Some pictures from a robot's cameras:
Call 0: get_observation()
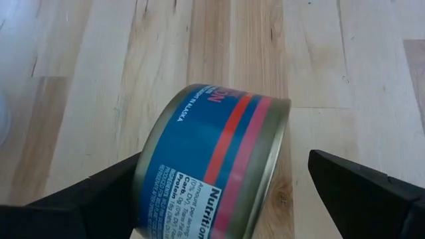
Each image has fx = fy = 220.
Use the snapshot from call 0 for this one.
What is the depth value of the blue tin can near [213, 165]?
7.0 centimeters
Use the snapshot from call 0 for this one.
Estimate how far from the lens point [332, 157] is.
9.5 centimeters
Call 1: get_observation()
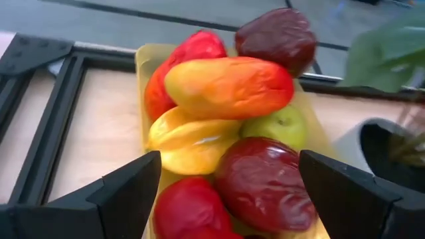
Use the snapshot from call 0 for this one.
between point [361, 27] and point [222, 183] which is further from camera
point [361, 27]
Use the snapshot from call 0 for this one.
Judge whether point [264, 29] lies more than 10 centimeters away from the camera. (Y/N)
Y
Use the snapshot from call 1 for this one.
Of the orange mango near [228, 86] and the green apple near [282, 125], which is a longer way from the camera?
the green apple
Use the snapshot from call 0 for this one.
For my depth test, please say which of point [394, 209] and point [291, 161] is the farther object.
point [291, 161]
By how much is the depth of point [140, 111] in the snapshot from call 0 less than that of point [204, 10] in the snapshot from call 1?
177.9 centimeters
